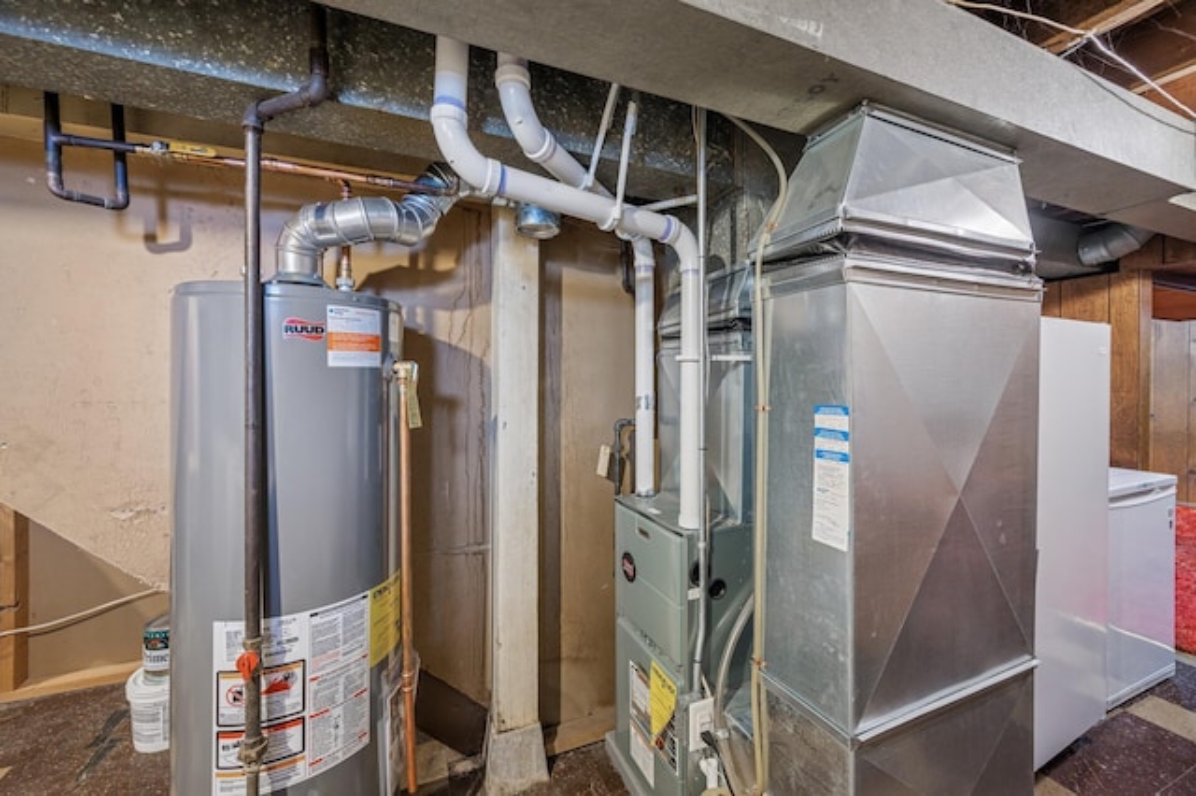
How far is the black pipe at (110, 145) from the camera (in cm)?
126.7
